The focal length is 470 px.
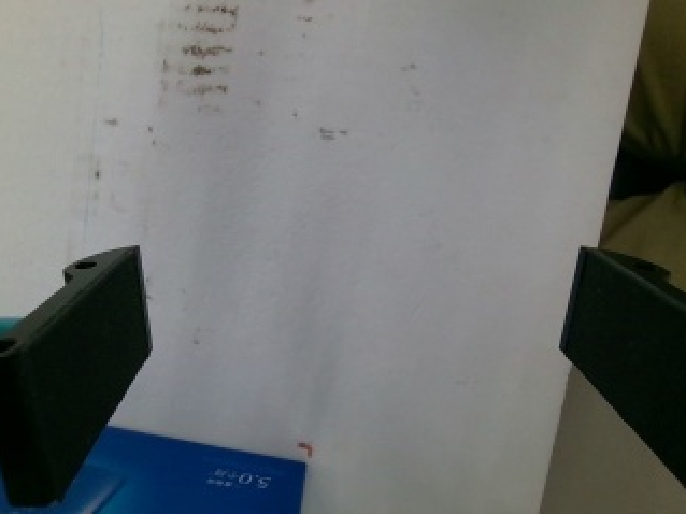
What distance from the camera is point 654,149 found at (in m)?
0.449

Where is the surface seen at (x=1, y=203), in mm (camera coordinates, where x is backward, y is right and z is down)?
(-268, -207, -33)

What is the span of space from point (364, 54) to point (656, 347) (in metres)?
0.227

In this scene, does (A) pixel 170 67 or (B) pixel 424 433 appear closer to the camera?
(A) pixel 170 67

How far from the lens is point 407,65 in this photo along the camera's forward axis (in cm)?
26.4

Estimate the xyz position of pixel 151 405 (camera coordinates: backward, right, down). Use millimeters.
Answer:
(-280, -118, 91)

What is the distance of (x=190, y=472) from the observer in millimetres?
255

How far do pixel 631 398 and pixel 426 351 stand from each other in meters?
0.196

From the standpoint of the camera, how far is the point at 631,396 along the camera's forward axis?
0.086 meters

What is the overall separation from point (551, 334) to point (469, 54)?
0.546 ft

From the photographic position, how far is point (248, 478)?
0.257 meters

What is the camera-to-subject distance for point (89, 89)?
26.3cm

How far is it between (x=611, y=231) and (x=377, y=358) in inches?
10.52

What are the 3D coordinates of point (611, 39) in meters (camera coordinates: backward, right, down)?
(-0.264, 0.147, -0.119)

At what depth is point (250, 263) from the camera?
27.3 centimetres

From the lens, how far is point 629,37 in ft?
0.865

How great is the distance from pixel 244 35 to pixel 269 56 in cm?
1.9

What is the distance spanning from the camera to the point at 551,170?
270mm

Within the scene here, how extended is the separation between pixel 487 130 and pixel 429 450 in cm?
19.1

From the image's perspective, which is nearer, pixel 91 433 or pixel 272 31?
pixel 91 433

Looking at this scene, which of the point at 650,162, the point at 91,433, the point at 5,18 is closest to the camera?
the point at 91,433

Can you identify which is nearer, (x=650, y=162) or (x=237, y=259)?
(x=237, y=259)

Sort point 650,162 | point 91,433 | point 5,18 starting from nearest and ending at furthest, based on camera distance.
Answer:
1. point 91,433
2. point 5,18
3. point 650,162
